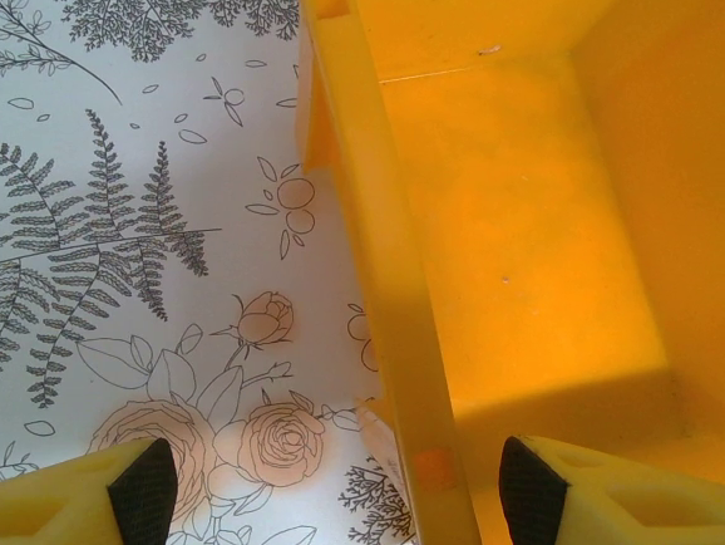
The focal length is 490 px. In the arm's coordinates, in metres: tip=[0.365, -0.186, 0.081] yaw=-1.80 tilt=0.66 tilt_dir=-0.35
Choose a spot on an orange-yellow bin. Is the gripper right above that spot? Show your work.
Orange-yellow bin: at (517, 133)
Going straight down, the gripper lands at: (317, 430)
Offset right in the picture ≈ 0.073 m
Offset up in the picture ≈ 0.102 m
Picture right, in the arm's axes = (cos(yaw), sin(yaw)) = (cos(-1.80), sin(-1.80)) = (-0.227, -0.974)
Picture up, in the arm's axes = (-sin(yaw), cos(yaw)) = (0.974, -0.227)
Move = offset right × picture right + offset up × picture up = 0.073 × (-0.227, -0.974) + 0.102 × (0.974, -0.227) = (0.083, -0.094) m
Target = tip + move = (0.365, -0.186) + (0.083, -0.094) = (0.448, -0.280) m
Distance to move = √(0.083² + (-0.094)²) = 0.125 m
Lined up (within 0.02 m)? 0.125 ≥ 0.02, so no
